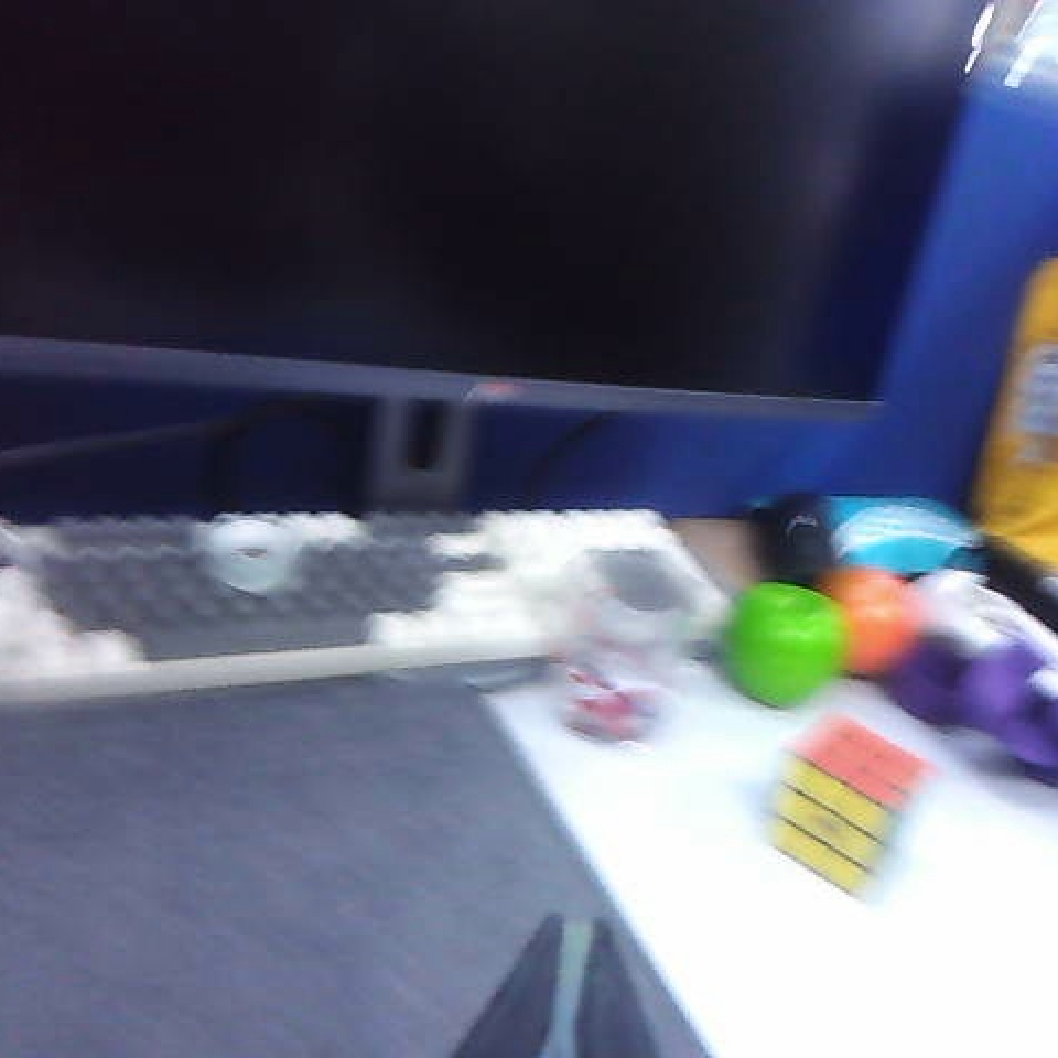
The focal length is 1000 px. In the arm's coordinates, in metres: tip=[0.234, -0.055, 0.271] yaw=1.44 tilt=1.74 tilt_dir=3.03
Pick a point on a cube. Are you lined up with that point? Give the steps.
Cube: pixel (847, 805)
Where the gripper would land if lowered vertically: below the image
Offset right in the image ≈ 0.129 m
Offset up in the image ≈ 0.351 m
Image right, in the arm's axes = (cos(yaw), sin(yaw)) = (cos(1.44), sin(1.44)) = (0.130, 0.991)
Image up, in the arm's axes = (-sin(yaw), cos(yaw)) = (-0.991, 0.130)
Move = offset right × image right + offset up × image up = 0.129 × (0.130, 0.991) + 0.351 × (-0.991, 0.130) = (-0.331, 0.173) m
New position = tip + move = (0.234, -0.055) + (-0.331, 0.173) = (-0.097, 0.118) m
Distance to move = √((-0.331)² + 0.173²) = 0.373 m
Lined up (within 0.02 m)? 0.373 ≥ 0.02, so no
